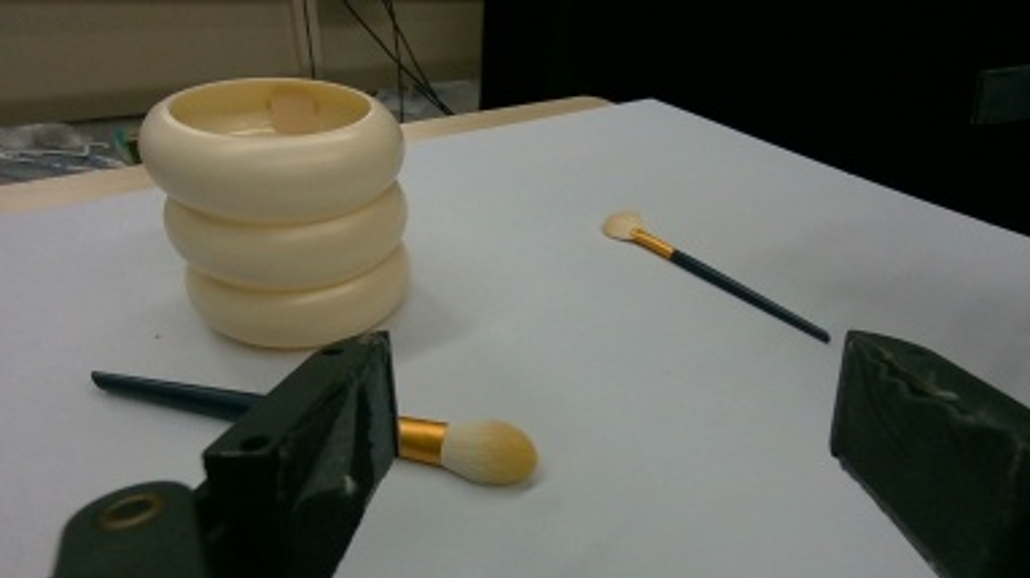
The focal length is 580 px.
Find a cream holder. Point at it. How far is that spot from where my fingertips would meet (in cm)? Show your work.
Where the fingertips would meet: pixel (623, 356), depth ~ 11.2 cm
Cream holder: pixel (270, 154), depth ~ 21.5 cm
Ahead = object depth - fingertip depth = 21.5 - 11.2 = 10.3 cm
Right of the fingertips ~ -12.1 cm
Down from the fingertips ~ -6.9 cm
Straight-line distance = sqrt(ahead**2 + right**2 + down**2) = sqrt(10.3**2 + (-12.1)**2 + (-6.9)**2) = 17.3 cm
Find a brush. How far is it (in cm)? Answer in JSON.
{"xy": [622, 227], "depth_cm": 40.0}
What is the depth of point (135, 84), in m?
1.245
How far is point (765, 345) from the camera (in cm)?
31.6
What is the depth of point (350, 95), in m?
0.273
